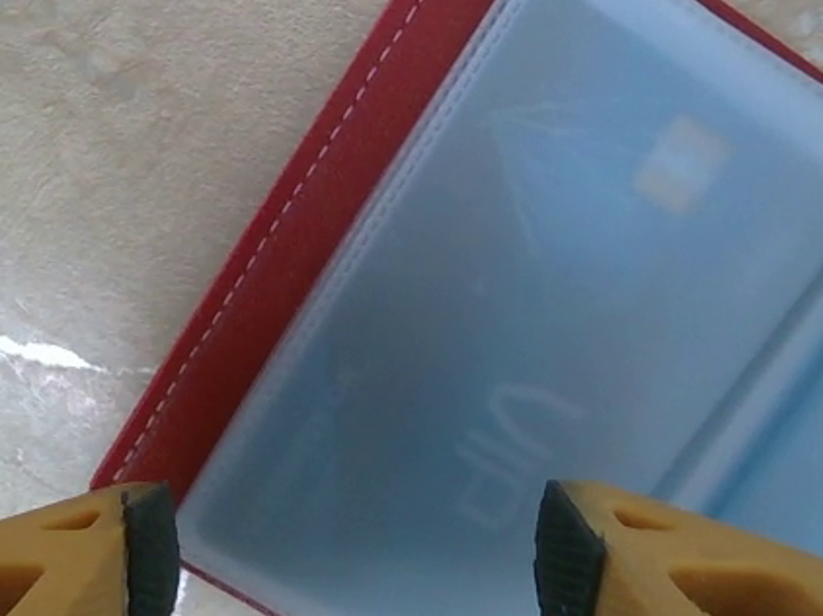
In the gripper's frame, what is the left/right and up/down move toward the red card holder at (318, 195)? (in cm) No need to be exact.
left: 1, up: 3
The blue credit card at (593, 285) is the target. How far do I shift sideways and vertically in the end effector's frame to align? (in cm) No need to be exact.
right: 3, up: 2
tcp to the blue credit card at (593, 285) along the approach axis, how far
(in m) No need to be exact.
0.02
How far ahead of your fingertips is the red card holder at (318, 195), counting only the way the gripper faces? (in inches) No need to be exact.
1
